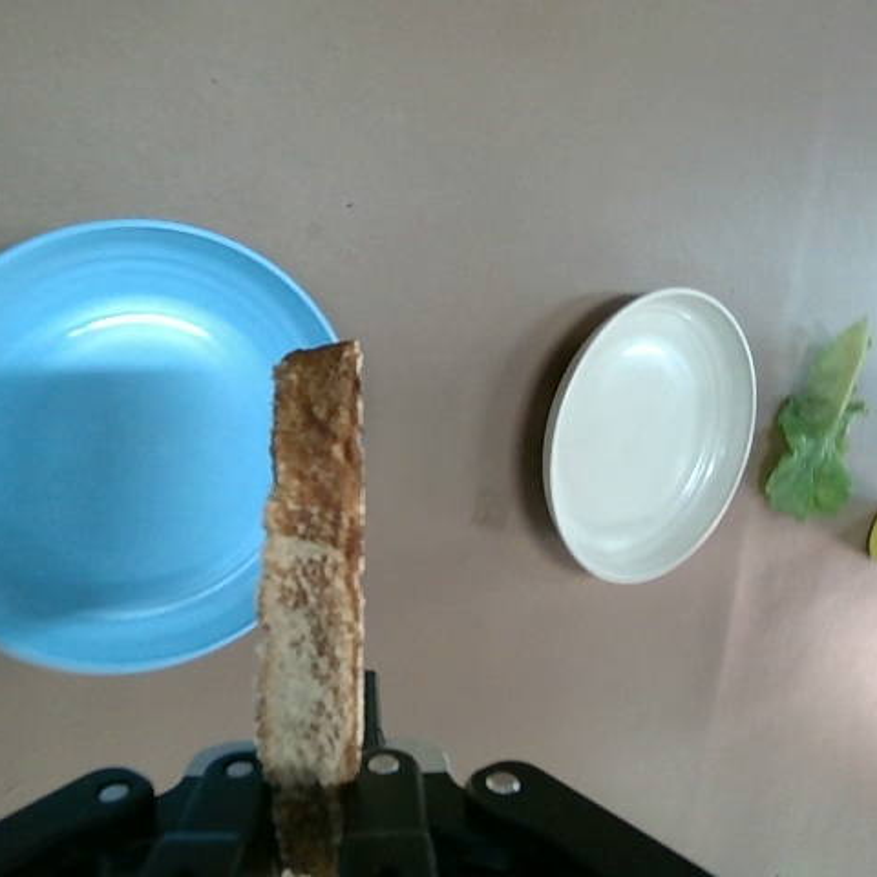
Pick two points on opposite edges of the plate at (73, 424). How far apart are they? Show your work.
True span ≈ 18.7 cm
Opposite edges: (25, 660), (148, 220)
Apparent span = √((148 − 25)² + (660 − 220)²) = 457 px
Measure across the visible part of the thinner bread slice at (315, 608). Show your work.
True span ≈ 1.6 cm
Opposite edges: (259, 608), (361, 609)
Apparent span = √((361 − 259)² + (609 − 608)²) = 102 px
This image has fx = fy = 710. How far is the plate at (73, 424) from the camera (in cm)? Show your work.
Depth = focal length × true span ÷ apparent span = 710 × 18.7 ÷ 457 = 29.1 cm
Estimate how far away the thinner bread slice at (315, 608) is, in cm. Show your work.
Depth = focal length × true span ÷ apparent span = 710 × 1.6 ÷ 102 = 11.1 cm
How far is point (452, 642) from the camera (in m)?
0.444
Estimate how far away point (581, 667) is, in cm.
51.3
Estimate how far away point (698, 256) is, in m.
0.481
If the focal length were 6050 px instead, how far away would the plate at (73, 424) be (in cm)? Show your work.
Depth = focal length × true span ÷ apparent span = 6050 × 18.7 ÷ 457 = 247.6 cm
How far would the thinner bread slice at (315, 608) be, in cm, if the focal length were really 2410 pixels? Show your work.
Depth = focal length × true span ÷ apparent span = 2410 × 1.6 ÷ 102 = 37.8 cm
